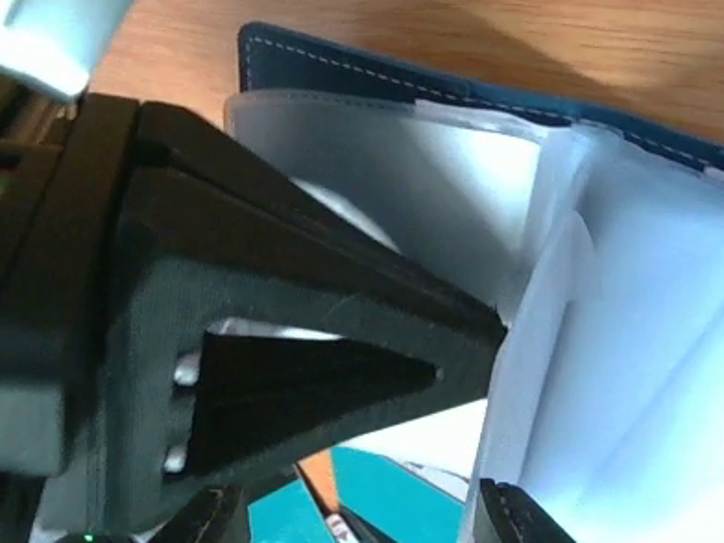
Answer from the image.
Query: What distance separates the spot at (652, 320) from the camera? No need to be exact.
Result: about 12 cm
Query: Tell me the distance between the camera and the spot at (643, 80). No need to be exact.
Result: about 12 cm
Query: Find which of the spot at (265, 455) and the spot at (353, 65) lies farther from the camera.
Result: the spot at (353, 65)
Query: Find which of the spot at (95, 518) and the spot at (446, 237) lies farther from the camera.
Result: the spot at (446, 237)
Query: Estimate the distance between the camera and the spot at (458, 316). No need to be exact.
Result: about 13 cm
